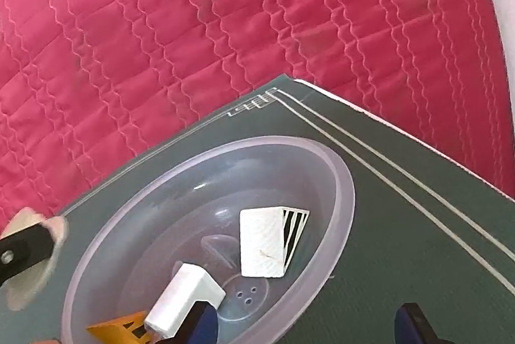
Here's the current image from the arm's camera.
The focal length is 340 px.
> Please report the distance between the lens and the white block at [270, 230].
0.207 meters.
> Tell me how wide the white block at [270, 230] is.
0.036 meters.
